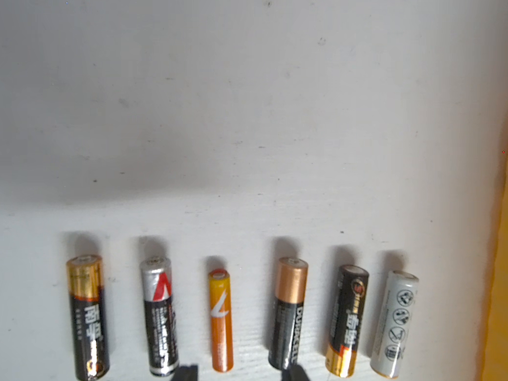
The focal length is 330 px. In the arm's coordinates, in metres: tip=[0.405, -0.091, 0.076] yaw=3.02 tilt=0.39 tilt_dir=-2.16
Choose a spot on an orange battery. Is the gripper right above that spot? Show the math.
Orange battery: at (219, 321)
Spot straight below the gripper: (221, 297)
Error right in the image ≈ -0.001 m
Error up in the image ≈ -0.010 m
Image right, in the arm's axes = (cos(yaw), sin(yaw)) = (cos(3.02), sin(3.02)) = (-0.993, 0.121)
Image up, in the arm's axes = (-sin(yaw), cos(yaw)) = (-0.121, -0.993)
Move = error right × image right + error up × image up = -0.001 × (-0.993, 0.121) + (-0.010) × (-0.121, -0.993) = (0.002, 0.010) m
Goal = tip + move = (0.405, -0.091) + (0.002, 0.010) = (0.407, -0.081) m
Length of the move = √(0.002² + 0.010²) = 0.010 m
Lined up (within 0.02 m)? 0.010 < 0.02, so yes
